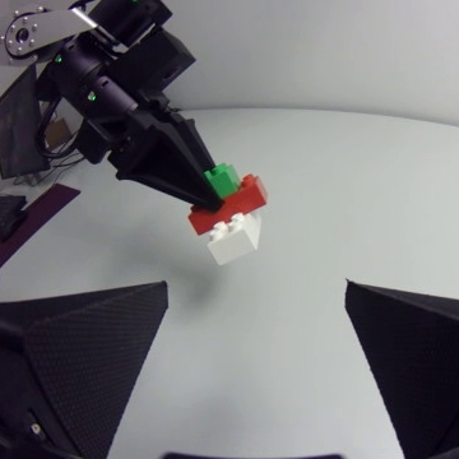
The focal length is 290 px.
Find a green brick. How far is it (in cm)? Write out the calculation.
Position in the image: (223, 179)
Endpoints: (215, 165), (231, 193)
Apparent size = √((231 - 215)² + (193 - 165)²) = 32 px
Actual size ≈ 2.5 cm
Depth = focal length × actual size / apparent size = 290 × 2.5 / 32 = 22.7 cm
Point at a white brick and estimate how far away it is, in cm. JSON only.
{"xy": [235, 239], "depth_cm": 20.4}
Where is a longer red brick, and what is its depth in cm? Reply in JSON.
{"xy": [230, 203], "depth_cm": 22.5}
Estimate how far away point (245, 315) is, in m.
0.312
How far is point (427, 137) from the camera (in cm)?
54.3
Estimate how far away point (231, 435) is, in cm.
20.6
